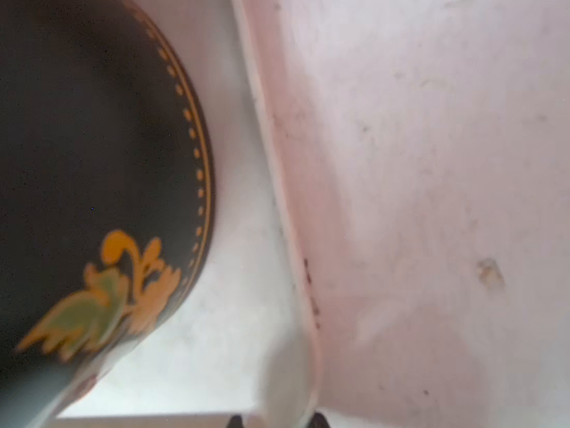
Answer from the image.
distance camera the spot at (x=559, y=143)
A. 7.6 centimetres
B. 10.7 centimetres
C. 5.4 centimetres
A
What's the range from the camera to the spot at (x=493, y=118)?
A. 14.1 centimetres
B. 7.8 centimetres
B
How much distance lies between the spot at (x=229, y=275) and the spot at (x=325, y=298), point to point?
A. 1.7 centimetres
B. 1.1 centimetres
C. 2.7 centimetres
C
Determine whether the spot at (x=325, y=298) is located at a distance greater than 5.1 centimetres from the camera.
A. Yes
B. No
A
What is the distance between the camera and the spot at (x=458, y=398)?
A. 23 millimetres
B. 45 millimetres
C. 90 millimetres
C
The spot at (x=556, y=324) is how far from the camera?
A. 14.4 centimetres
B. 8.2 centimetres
B
